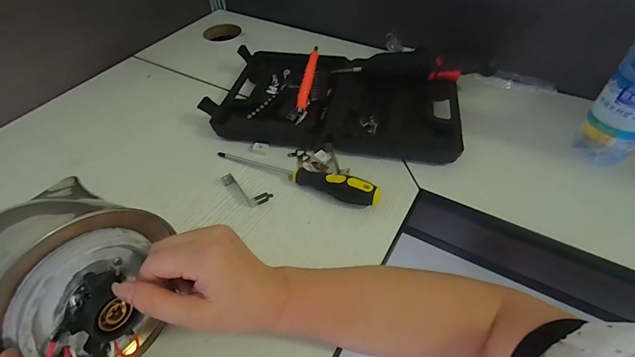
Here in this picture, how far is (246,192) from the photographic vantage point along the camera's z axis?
1.374 ft

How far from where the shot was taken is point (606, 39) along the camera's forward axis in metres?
0.422

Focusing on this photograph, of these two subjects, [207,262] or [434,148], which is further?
[434,148]

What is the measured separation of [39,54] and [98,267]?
550mm

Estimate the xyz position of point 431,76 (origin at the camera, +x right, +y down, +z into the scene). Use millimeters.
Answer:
(170, -151, 503)

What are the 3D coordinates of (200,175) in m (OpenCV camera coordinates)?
(-0.151, -0.004, 0.437)

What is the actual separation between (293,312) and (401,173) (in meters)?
0.245

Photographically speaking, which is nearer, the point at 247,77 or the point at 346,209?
the point at 346,209

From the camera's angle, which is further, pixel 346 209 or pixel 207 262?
pixel 346 209

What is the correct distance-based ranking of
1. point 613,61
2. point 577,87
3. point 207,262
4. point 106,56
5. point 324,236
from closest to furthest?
point 207,262 < point 324,236 < point 613,61 < point 577,87 < point 106,56

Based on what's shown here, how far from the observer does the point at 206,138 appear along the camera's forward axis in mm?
485

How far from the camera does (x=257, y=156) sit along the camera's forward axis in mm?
459

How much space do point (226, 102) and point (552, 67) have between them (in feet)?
1.613

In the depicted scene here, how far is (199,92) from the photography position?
22.71 inches

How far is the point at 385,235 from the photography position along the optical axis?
37.2cm

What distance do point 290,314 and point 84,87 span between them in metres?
0.555

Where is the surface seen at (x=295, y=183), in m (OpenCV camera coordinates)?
(-0.027, 0.006, 0.422)

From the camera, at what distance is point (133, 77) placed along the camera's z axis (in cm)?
60.3

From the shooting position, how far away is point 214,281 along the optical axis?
223 millimetres

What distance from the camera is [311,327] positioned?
0.842ft

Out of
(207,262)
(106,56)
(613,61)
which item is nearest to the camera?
(207,262)

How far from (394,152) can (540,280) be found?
261 mm

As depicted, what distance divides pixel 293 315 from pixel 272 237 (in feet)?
0.439
